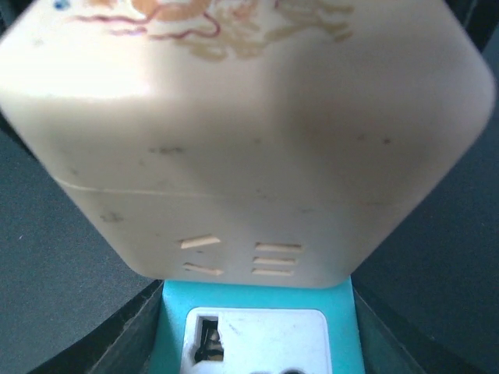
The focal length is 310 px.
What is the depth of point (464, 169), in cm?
13.4
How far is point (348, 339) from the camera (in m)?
0.073
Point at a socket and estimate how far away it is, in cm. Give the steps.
Location: (228, 340)
Endpoints: (183, 340), (328, 340)
Size in pixels = 328 - 183 = 145 px
True size ≈ 3.4 cm
Distance from the camera = focal length · true size / size in pixels = 310 · 3.4 / 145 = 7.3 cm
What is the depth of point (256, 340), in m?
0.072
